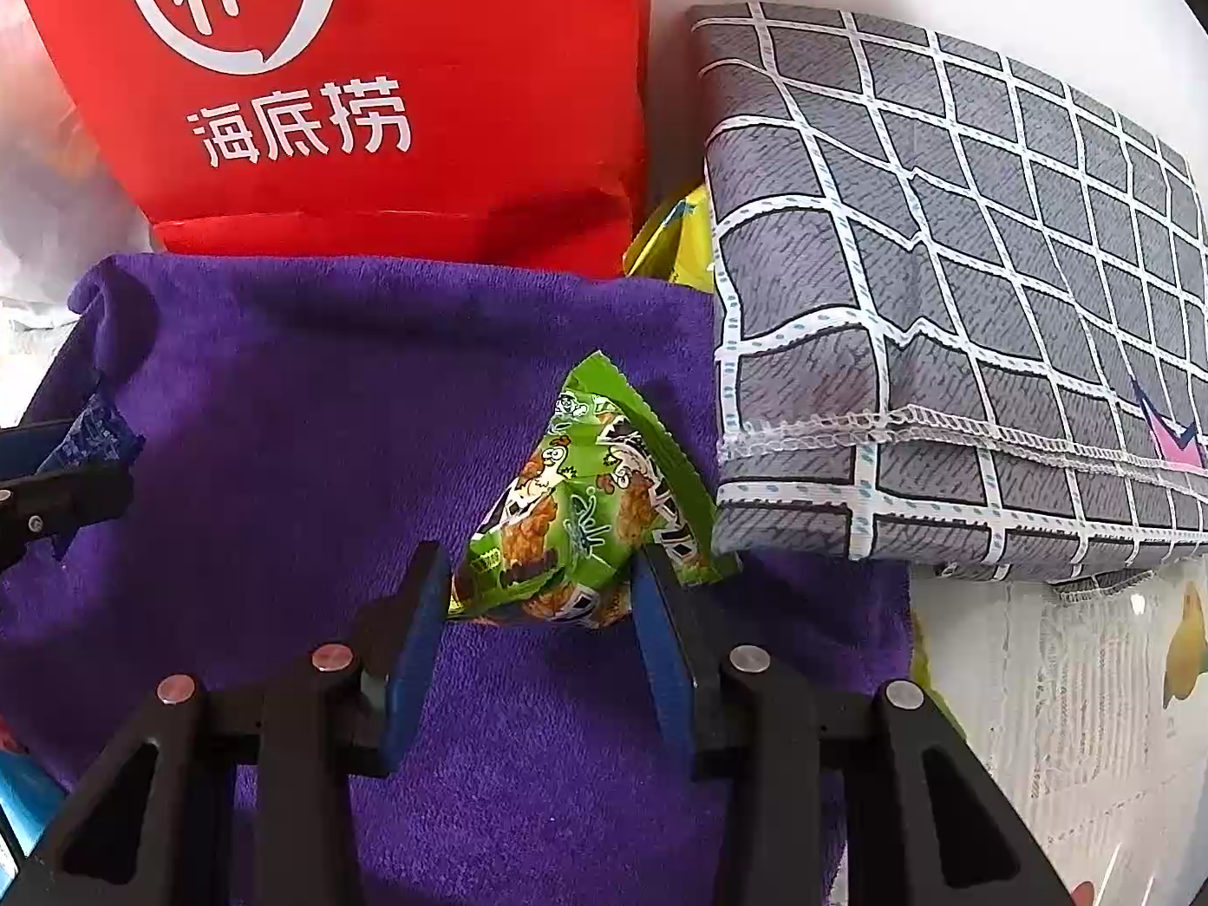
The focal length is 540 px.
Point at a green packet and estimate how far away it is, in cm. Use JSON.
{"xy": [604, 486], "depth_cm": 11.3}
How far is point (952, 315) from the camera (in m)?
0.117
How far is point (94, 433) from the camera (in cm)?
12.7
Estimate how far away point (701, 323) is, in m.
0.152
